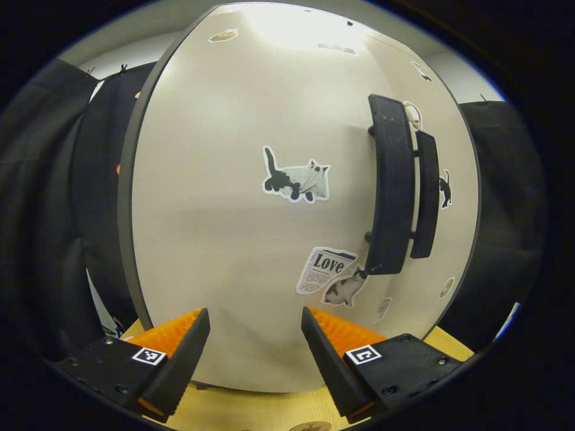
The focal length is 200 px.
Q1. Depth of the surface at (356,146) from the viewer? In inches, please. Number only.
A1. 6.4

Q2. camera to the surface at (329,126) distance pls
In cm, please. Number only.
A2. 15.5

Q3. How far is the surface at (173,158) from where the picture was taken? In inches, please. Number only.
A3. 5.5

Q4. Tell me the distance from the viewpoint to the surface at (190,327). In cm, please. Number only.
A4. 9.9

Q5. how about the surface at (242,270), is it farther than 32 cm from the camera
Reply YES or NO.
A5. NO.

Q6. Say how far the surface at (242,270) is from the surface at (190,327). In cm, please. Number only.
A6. 7.4

